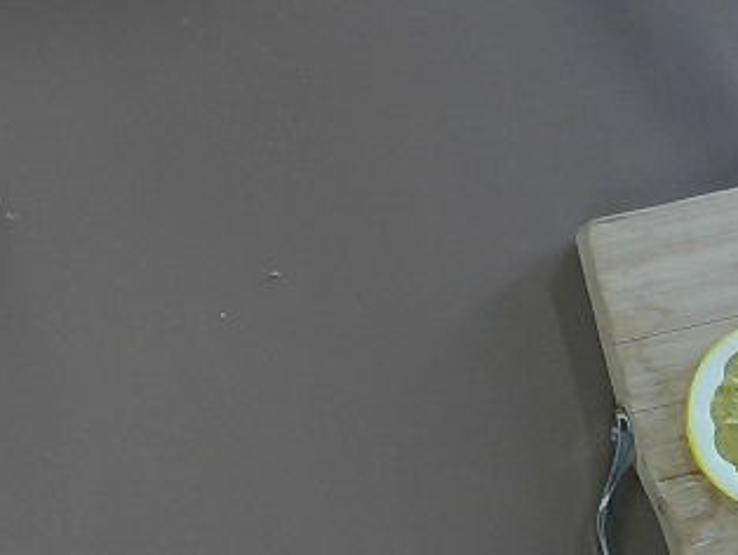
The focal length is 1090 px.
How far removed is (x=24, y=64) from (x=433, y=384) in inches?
6.95

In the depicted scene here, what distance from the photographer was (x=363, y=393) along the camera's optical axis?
359 millimetres

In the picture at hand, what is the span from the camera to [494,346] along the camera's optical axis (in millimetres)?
363

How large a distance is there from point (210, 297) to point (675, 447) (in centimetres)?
15.7

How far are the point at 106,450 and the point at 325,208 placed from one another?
10.8 cm

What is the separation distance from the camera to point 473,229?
368mm

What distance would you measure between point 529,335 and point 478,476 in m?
0.050

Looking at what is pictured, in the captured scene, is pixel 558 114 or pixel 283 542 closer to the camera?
pixel 283 542

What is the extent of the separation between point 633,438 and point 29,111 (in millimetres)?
227

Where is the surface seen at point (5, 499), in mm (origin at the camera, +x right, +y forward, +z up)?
(-119, 351, -73)

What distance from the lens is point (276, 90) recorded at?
0.373 m

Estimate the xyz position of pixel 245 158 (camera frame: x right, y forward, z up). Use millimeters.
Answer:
(-42, 370, 40)

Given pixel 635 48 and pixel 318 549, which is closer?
pixel 318 549

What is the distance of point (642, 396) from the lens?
0.345 metres

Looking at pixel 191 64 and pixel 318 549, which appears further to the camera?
pixel 191 64

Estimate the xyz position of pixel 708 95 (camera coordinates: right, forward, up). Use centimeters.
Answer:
(11.5, 37.7, 6.2)

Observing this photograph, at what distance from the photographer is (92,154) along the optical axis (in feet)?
1.208

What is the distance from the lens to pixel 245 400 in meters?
0.358

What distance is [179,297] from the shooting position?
1.188 ft

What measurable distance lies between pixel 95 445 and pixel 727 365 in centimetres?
20.4

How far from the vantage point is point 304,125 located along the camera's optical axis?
14.64 inches
